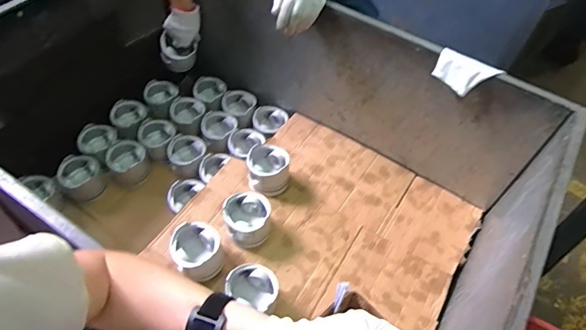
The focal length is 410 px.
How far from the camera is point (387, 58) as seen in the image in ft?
3.030

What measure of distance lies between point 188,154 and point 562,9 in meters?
1.190

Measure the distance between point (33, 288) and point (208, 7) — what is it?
41.16 inches

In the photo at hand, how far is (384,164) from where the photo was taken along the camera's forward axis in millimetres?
1136

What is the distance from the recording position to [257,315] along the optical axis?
1.236 feet

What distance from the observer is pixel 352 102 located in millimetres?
1088

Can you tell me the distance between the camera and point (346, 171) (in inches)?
43.71

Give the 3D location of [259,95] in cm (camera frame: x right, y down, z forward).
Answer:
(-10.7, -22.0, 129.1)

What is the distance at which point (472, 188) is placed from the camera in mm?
1050

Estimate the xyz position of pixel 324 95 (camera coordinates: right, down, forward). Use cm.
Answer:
(8.7, -19.2, 112.9)

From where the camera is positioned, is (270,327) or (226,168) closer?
(270,327)

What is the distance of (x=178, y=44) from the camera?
119.1 centimetres

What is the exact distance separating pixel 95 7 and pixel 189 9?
0.249 meters

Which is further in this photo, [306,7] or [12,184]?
[306,7]

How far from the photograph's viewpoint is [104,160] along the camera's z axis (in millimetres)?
1104

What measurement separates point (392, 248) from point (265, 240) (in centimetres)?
30.5

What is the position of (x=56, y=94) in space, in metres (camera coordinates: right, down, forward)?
(-0.577, -0.171, 0.997)

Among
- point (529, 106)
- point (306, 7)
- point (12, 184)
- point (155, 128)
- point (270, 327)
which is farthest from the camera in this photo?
point (155, 128)

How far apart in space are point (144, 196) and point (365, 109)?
656 mm

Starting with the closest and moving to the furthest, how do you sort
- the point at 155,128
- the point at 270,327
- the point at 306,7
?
the point at 270,327, the point at 306,7, the point at 155,128

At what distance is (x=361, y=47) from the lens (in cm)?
94.5

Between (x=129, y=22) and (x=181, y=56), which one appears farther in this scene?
(x=181, y=56)

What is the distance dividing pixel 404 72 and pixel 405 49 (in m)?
0.058
